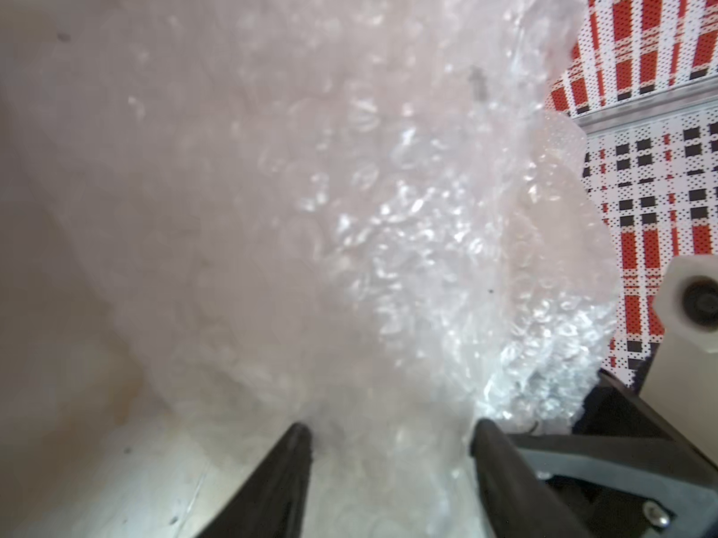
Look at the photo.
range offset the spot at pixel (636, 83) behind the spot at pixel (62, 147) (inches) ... 15.8
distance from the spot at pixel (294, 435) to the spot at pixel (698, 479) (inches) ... 5.4
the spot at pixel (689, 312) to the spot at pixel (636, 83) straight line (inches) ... 24.1
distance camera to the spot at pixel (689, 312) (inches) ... 4.5
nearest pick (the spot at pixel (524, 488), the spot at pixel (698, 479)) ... spot at pixel (524, 488)
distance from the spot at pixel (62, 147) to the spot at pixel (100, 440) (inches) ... 3.0
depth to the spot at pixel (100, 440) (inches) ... 3.7
